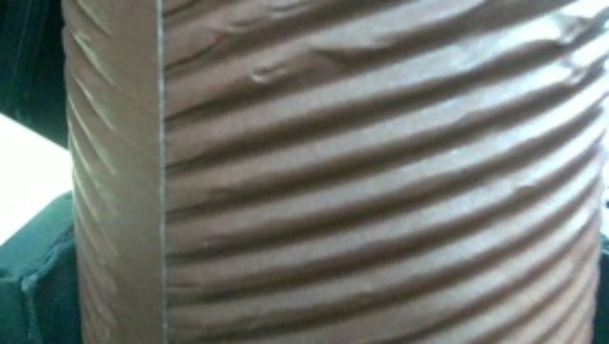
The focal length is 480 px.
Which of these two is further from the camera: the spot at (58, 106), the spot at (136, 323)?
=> the spot at (58, 106)
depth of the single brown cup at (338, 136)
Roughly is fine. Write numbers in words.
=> five centimetres
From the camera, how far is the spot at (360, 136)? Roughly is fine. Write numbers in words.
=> five centimetres
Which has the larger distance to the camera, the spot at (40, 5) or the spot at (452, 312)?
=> the spot at (40, 5)
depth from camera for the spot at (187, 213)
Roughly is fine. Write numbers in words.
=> five centimetres
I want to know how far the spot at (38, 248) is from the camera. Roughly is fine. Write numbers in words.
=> seven centimetres
